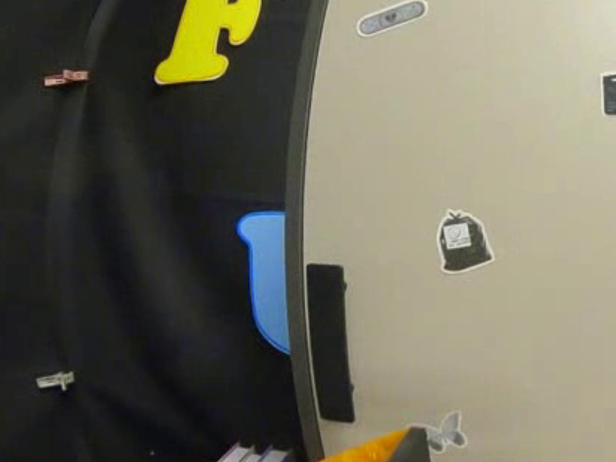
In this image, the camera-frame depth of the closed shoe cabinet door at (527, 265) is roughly 324 mm.
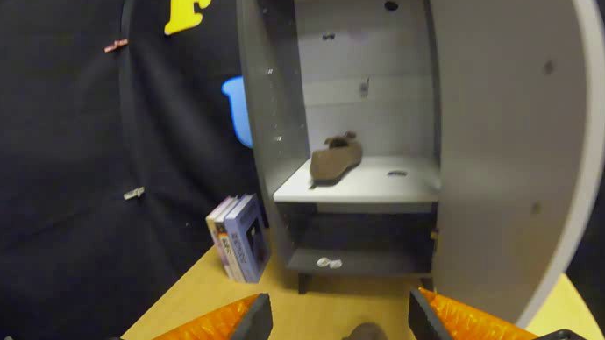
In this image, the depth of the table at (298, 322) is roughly 591 mm.
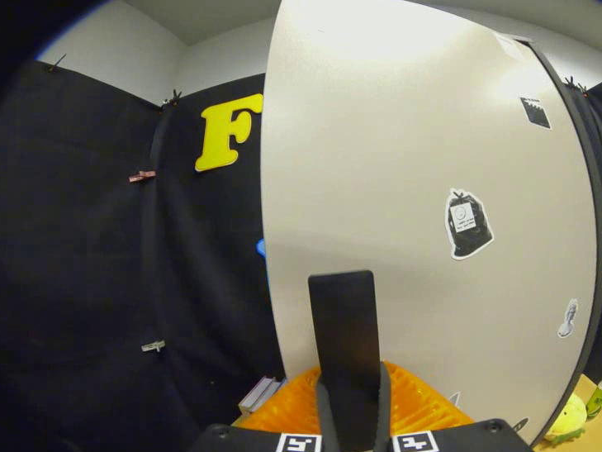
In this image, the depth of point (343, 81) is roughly 170 mm.
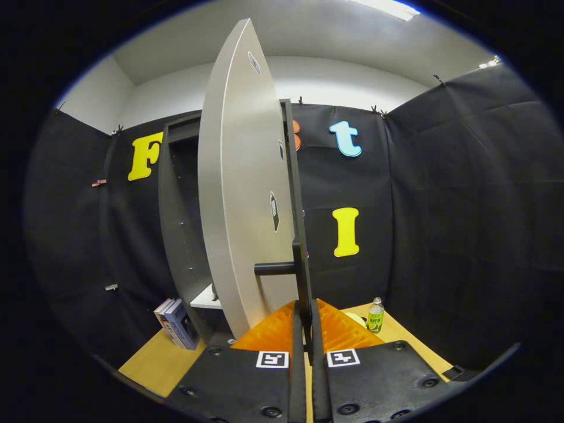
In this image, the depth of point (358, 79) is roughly 1021 mm.
